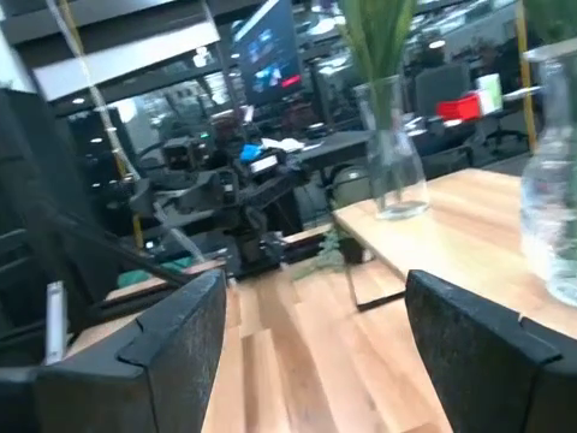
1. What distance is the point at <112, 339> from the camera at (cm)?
about 7 cm
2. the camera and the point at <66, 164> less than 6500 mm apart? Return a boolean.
true
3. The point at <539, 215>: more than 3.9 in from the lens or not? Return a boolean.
true
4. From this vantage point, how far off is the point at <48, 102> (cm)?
about 330 cm
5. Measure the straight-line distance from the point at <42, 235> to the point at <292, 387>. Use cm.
about 55 cm
